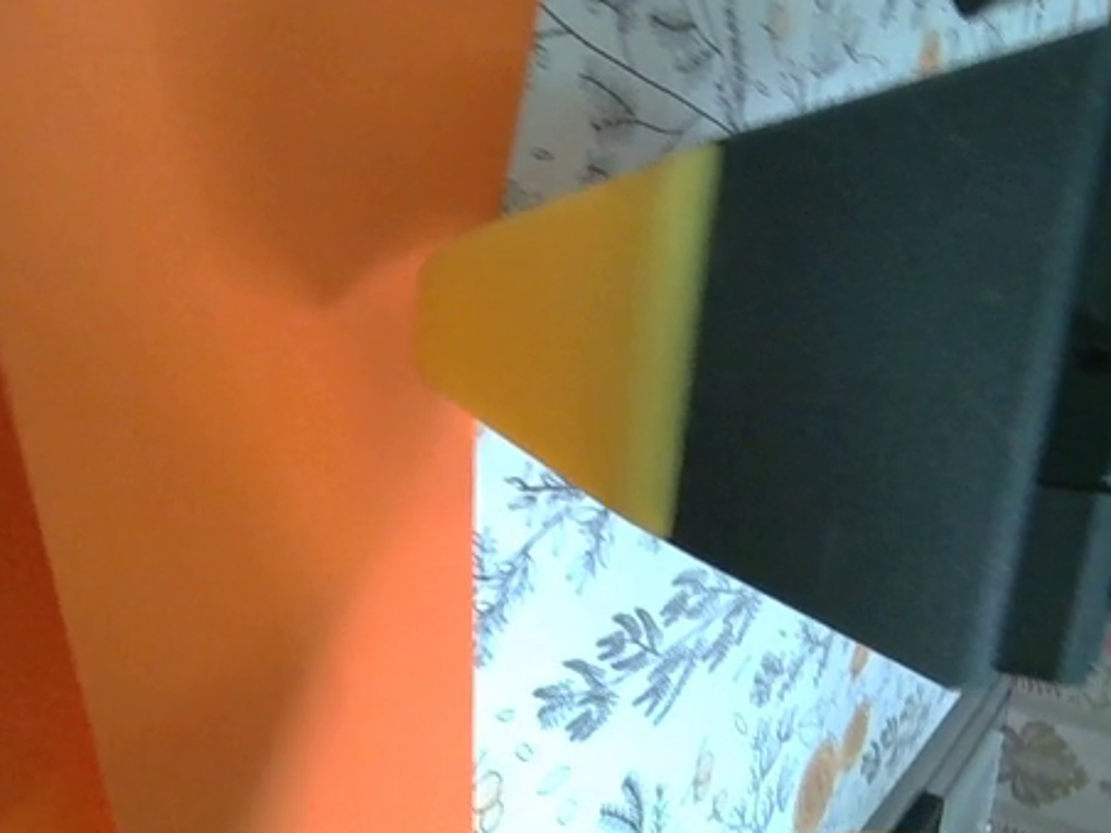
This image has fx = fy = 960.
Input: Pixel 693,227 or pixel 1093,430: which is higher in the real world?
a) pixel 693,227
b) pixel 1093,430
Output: b
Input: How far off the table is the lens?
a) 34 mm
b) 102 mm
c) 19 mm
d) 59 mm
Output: b
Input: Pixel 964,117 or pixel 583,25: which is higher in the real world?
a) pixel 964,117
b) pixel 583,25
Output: a
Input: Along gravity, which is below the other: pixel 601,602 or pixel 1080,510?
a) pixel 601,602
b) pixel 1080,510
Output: a
